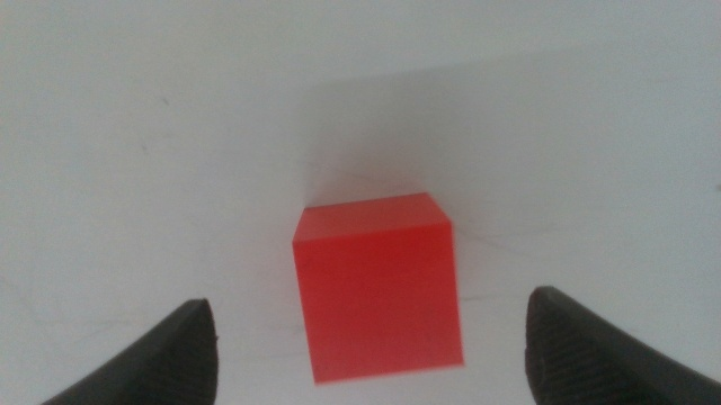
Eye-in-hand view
How far left/right must the TCP travel to sit in line with the red cube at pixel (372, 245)? Tell me briefly. -> Around 0.002m to the left.
Tell me the along-axis distance from the gripper's tips to the red cube. Answer in a sentence. -> It's 0.021m.
Vertically, in the gripper's view, how far is the red cube from the jaws' center line? Answer in a sentence. -> It's 0.011m up.
